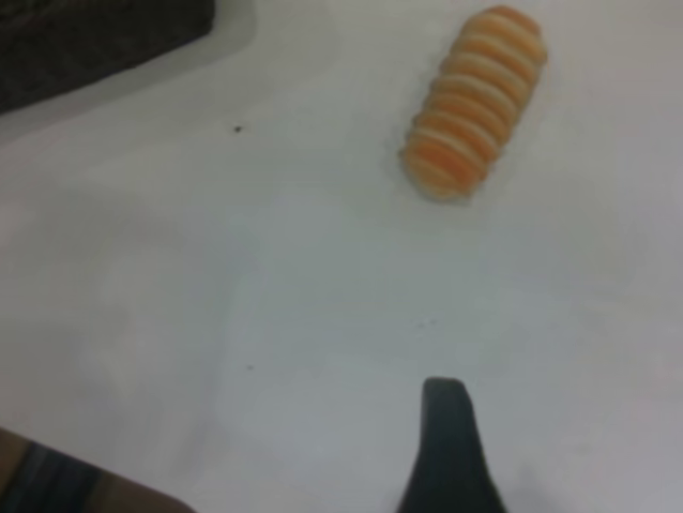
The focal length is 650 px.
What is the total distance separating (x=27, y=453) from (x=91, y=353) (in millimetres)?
70

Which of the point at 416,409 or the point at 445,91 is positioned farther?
the point at 445,91

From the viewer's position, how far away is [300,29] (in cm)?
50.3

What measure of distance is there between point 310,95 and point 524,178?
16.4 cm

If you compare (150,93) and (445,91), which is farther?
(150,93)

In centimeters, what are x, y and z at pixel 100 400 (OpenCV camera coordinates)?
(-15.2, 9.0, 41.0)

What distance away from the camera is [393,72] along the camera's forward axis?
487 millimetres

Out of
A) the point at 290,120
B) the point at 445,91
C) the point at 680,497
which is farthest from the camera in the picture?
the point at 290,120

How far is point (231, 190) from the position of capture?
0.457 m

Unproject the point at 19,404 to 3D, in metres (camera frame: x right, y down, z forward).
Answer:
(-0.202, 0.093, 0.411)

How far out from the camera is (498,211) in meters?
0.445

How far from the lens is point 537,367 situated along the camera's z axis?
40.7 centimetres

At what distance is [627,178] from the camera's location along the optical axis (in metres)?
0.450

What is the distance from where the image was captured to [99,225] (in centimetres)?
45.1

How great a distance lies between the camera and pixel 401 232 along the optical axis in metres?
0.442

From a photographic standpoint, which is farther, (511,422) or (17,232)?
(17,232)

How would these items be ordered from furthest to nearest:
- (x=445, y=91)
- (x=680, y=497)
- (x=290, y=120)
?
(x=290, y=120) → (x=445, y=91) → (x=680, y=497)

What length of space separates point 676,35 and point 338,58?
250mm

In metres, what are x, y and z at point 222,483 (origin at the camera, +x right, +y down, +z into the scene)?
(-0.071, 0.136, 0.390)

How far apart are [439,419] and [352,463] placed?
301 millimetres

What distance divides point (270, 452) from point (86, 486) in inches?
4.47

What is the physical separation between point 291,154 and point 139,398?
194 millimetres

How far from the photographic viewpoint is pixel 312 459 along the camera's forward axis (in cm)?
39.3
